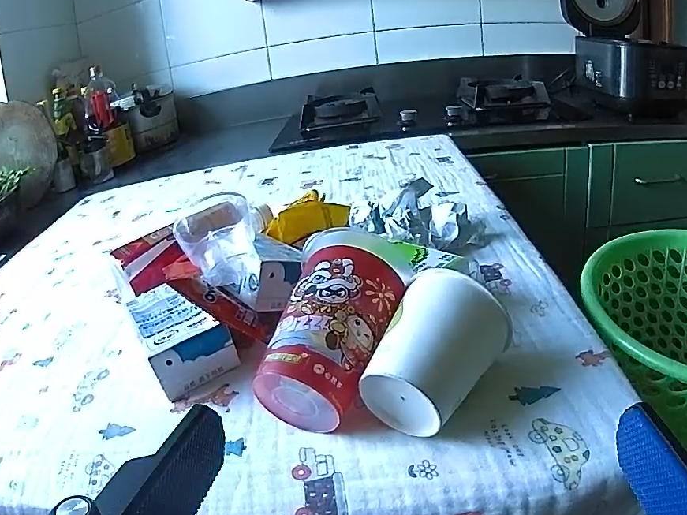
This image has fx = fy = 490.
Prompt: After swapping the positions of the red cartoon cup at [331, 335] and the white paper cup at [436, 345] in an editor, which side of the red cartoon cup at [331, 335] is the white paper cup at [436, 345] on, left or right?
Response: left

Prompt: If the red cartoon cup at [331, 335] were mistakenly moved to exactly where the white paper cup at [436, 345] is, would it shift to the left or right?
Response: right

